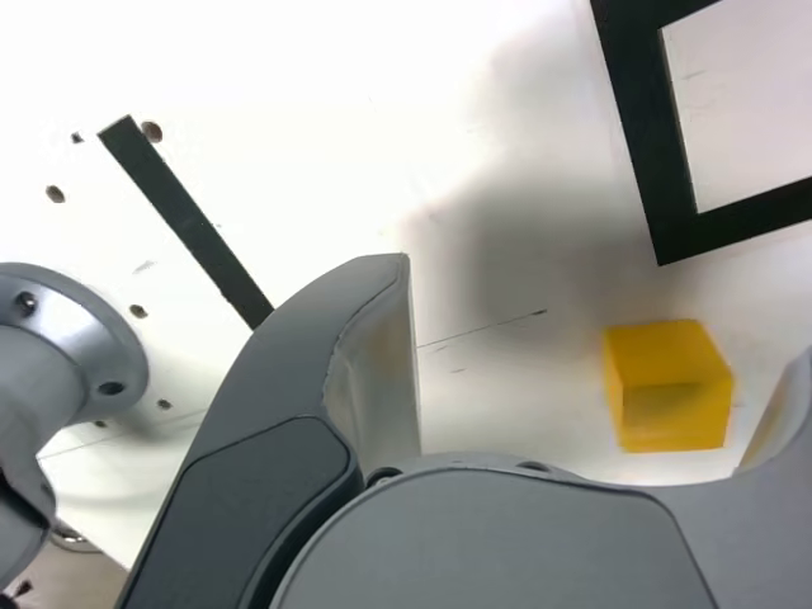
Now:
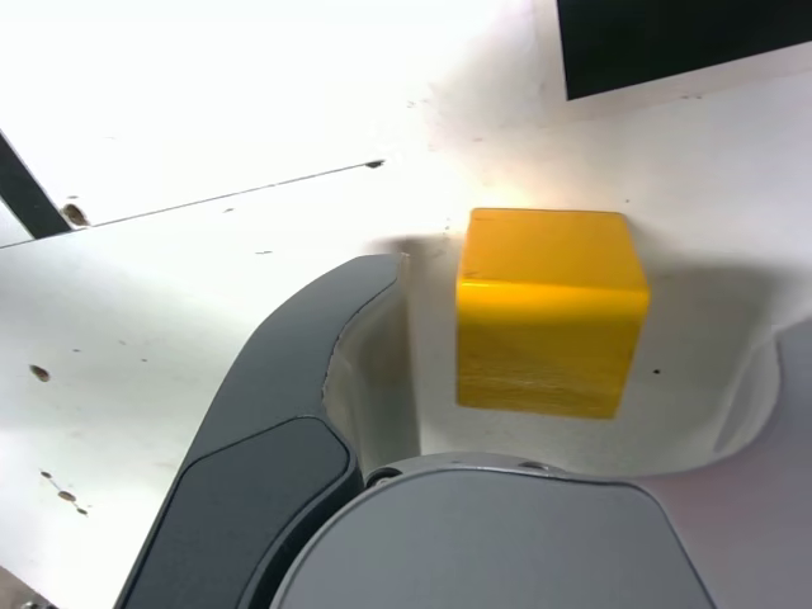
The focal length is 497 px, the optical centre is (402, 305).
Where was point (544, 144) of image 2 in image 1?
[648, 288]
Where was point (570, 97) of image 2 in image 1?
[660, 264]
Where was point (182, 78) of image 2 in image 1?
[417, 282]
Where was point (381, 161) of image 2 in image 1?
[544, 310]
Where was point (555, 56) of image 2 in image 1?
[650, 246]
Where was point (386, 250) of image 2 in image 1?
[548, 358]
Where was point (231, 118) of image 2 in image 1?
[447, 299]
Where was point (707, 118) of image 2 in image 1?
[745, 264]
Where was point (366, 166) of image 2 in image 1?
[534, 315]
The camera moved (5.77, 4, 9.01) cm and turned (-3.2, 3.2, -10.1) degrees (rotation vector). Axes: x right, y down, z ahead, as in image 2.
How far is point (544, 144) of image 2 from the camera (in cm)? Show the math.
Same point in image 1: (648, 288)
Lens distortion: small
Without the rotation = (648, 288) rotated by (3.2, -3.2, 10.1) degrees = (616, 301)
Shift in y = 301 - 144 = 157 px
Pixels from centre = 301 - 305 = -4 px
Depth = (focal length · move down - pixels from centre · move ahead) / shift = (497 · 4 - (-4) · 9.01) / 157 = (1988 - (-36.04)) / 157 = 2024.04 / 157 = 12.9 cm
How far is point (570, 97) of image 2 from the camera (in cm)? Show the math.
Same point in image 1: (660, 264)
Lens distortion: small
Without the rotation = (660, 264) rotated by (3.2, -3.2, 10.1) degrees = (632, 280)
Shift in y = 280 - 97 = 183 px
Pixels from centre = 280 - 305 = -25 px
Depth = (focal length · move down - pixels from centre · move ahead) / shift = (497 · 4 - (-25) · 9.01) / 183 = (1988 - (-225.25)) / 183 = 2213.25 / 183 = 12.1 cm
